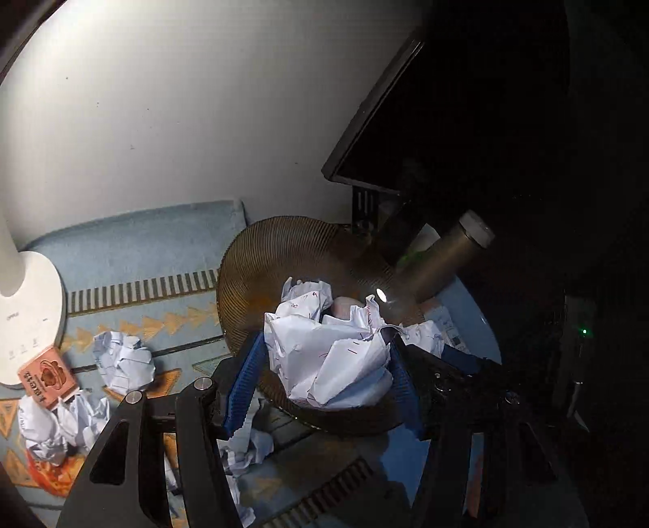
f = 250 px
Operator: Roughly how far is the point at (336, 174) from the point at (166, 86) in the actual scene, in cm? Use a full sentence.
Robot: Between the point at (336, 174) and the point at (166, 86), the distance is 19.2 centimetres.
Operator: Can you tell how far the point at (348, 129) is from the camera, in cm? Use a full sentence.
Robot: From where the picture was taken, the point at (348, 129) is about 20.3 centimetres away.
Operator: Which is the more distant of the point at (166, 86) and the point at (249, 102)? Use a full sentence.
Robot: Given the point at (166, 86) and the point at (249, 102), the farther one from the lens is the point at (249, 102).
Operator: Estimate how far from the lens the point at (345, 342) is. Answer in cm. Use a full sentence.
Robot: The z-distance from the camera to the point at (345, 342) is 9.8 centimetres.
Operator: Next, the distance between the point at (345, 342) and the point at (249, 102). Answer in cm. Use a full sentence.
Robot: The distance of the point at (345, 342) from the point at (249, 102) is about 25.5 centimetres.
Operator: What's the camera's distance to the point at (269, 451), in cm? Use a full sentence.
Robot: The camera is separated from the point at (269, 451) by 16.7 centimetres.
